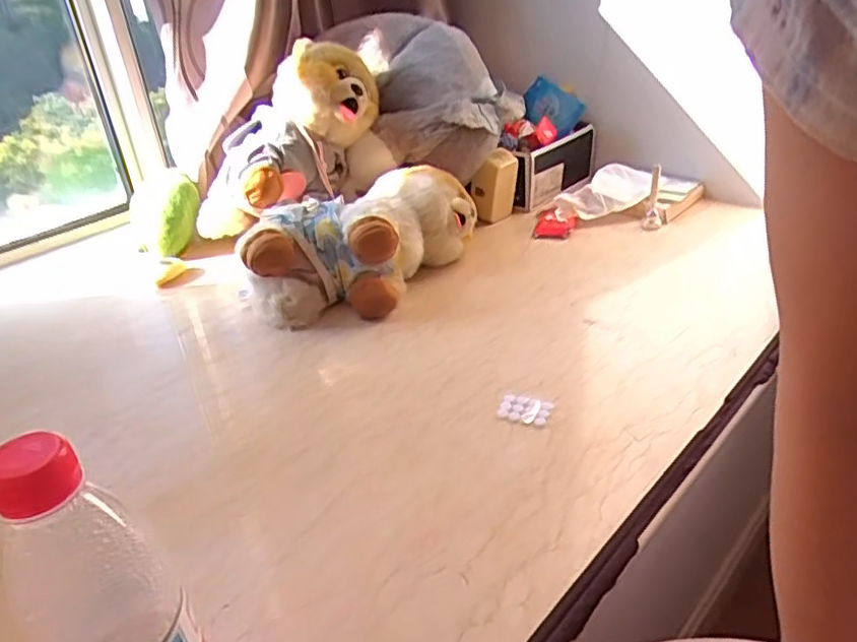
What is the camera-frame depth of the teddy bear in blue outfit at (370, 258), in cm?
80.6
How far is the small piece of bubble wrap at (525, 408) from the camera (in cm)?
58.9
